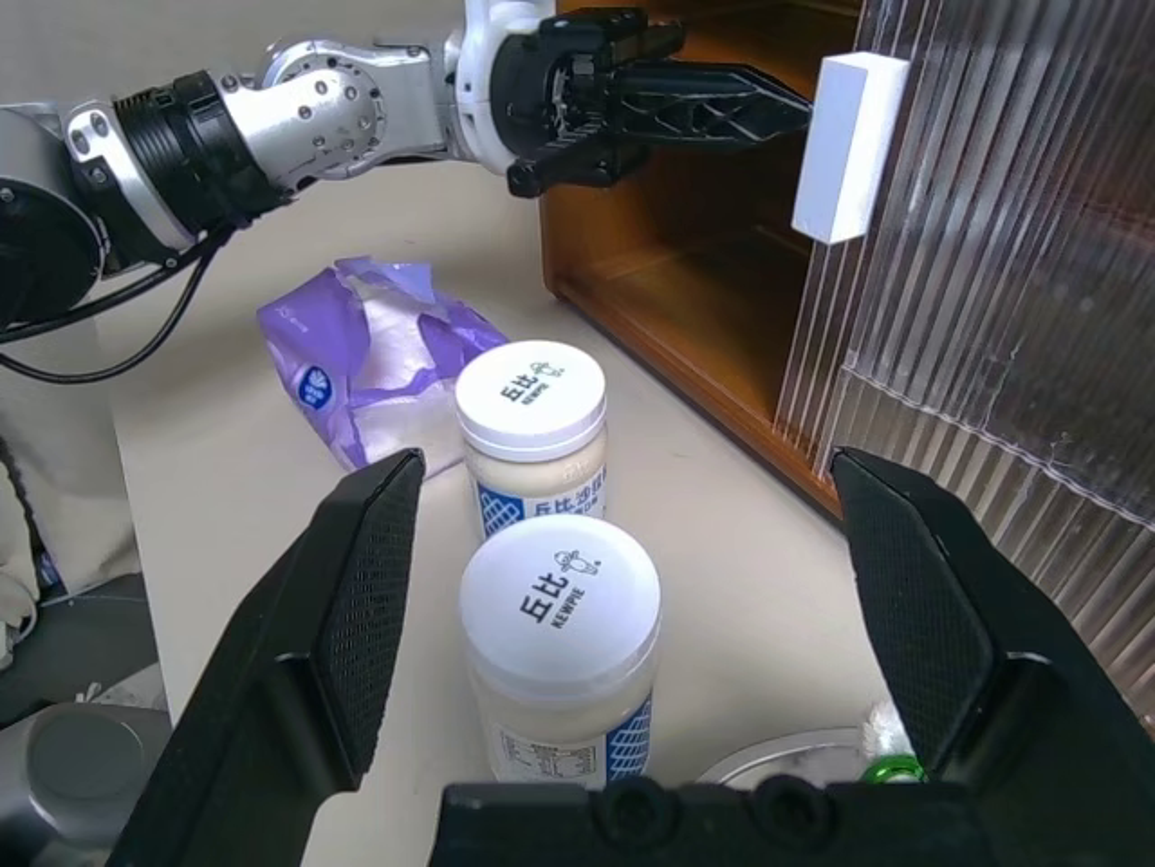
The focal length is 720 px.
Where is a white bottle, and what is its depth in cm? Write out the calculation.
Pixel: (560, 591)
Edges: (468, 651), (656, 651)
Size in the image = 656 - 468 = 188 px
Actual size ≈ 4.4 cm
Depth = focal length · actual size / size in the image = 720 · 4.4 / 188 = 16.9 cm
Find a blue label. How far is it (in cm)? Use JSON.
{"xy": [314, 389], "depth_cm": 31.2}
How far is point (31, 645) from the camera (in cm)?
98.8
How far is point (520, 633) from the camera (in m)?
0.164
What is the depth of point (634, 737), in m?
0.182
